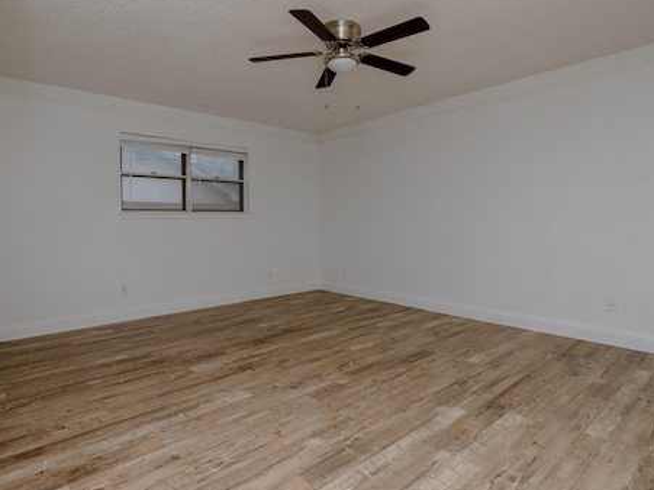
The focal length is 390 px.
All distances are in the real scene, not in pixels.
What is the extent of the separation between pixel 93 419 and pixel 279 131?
4.31 meters

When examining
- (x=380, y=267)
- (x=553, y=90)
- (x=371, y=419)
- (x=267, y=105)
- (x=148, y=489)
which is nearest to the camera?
(x=148, y=489)

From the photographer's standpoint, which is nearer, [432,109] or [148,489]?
[148,489]

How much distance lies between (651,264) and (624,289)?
0.96 ft

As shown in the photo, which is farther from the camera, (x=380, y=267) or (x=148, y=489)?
(x=380, y=267)

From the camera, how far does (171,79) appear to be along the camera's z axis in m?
3.67

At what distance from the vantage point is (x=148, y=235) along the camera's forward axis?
4.56 metres

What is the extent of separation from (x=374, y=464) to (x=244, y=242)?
13.0 feet

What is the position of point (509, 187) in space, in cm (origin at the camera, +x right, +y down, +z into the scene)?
(190, -60, 403)

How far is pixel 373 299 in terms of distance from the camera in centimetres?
543

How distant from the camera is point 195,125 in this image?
15.9 ft

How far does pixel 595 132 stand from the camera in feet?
11.2

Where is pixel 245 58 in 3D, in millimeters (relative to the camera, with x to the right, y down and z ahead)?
(-666, -1544, 3213)

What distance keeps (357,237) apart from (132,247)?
2878mm

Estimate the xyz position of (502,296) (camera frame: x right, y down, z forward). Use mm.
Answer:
(1850, 533, 4128)

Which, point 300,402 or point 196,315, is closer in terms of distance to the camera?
point 300,402

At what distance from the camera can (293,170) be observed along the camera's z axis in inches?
233

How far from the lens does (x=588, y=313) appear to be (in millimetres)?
3552

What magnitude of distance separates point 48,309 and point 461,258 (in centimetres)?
432

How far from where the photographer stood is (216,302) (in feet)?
16.8

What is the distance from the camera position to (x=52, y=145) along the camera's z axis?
394 cm

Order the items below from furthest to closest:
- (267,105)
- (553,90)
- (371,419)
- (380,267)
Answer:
(380,267) → (267,105) → (553,90) → (371,419)

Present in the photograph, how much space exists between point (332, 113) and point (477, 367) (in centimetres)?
339
